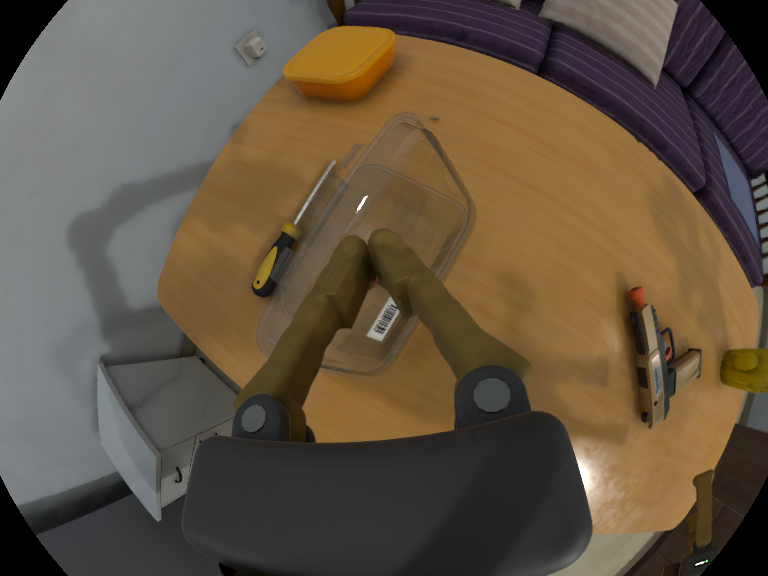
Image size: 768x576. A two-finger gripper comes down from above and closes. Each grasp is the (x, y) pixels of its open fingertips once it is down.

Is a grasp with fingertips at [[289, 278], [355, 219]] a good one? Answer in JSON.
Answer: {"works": false, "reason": "finger_hits_object"}

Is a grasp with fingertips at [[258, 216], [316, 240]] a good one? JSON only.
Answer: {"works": false, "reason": "finger_hits_object"}

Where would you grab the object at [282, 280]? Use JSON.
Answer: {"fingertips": [[289, 229], [357, 271]]}

